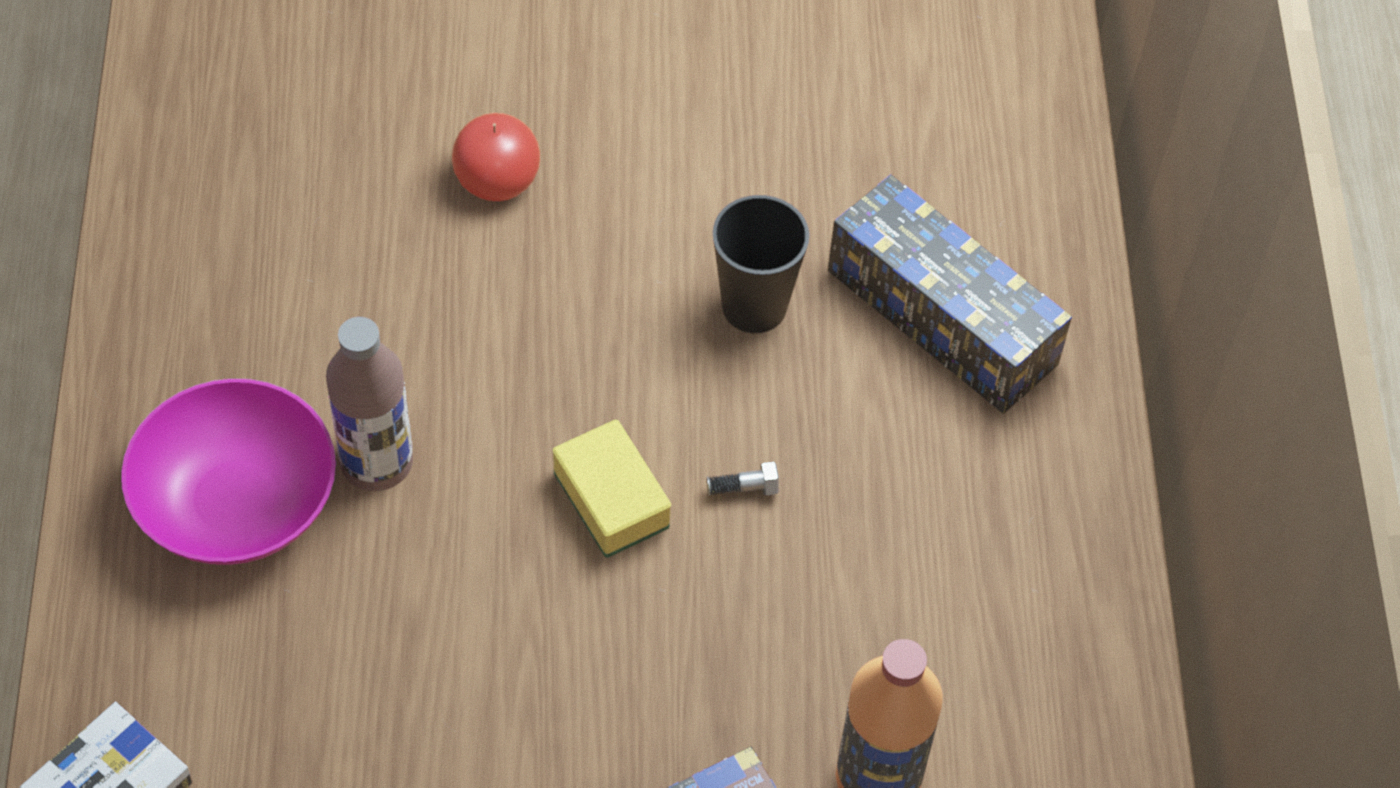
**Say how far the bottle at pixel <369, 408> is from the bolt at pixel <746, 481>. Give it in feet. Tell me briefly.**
Somewhere around 1.0 ft.

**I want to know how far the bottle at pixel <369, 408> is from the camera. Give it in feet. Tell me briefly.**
About 6.4 ft.

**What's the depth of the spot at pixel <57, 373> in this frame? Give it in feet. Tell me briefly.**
Roughly 9.4 ft from the viewpoint.

